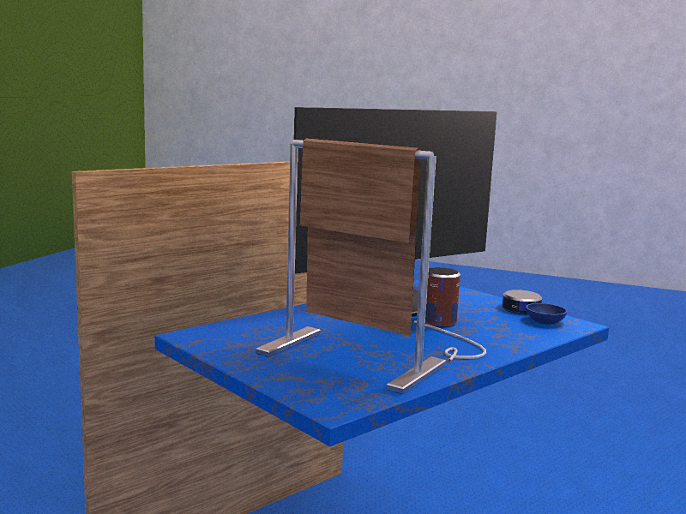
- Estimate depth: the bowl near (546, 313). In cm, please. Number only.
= 162
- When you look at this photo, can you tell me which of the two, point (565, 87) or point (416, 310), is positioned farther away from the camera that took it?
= point (565, 87)
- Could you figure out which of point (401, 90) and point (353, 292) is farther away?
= point (401, 90)
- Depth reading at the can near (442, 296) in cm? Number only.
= 151
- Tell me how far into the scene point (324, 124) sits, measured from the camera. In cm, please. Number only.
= 147
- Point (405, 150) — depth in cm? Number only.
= 119
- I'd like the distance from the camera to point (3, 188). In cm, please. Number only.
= 453
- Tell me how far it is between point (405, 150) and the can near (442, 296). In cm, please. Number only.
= 42
